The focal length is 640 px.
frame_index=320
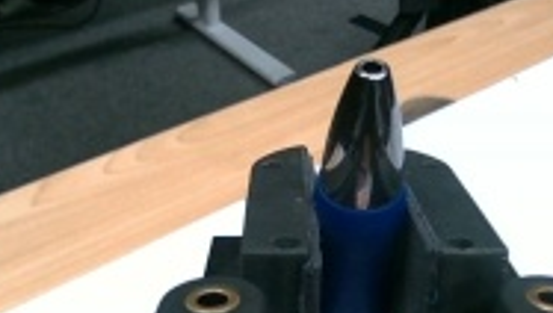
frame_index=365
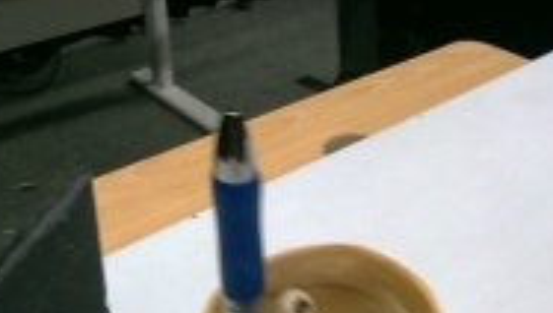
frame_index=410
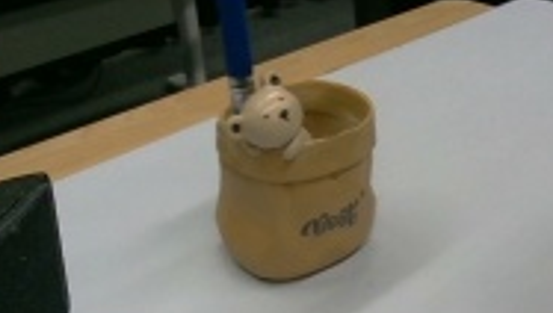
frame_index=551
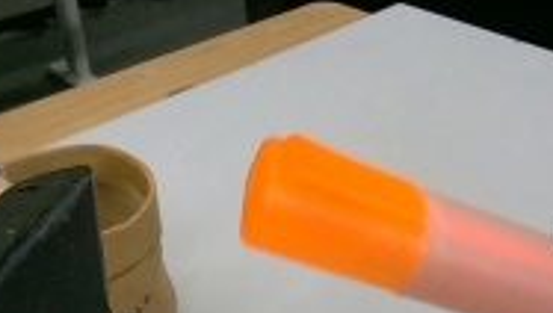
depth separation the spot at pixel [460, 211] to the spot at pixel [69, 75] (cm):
178
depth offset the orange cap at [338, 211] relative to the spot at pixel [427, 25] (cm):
-47
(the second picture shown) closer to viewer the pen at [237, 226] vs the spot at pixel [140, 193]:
pen at [237, 226]
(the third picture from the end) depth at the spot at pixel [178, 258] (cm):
34
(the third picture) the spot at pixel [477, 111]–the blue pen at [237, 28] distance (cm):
26
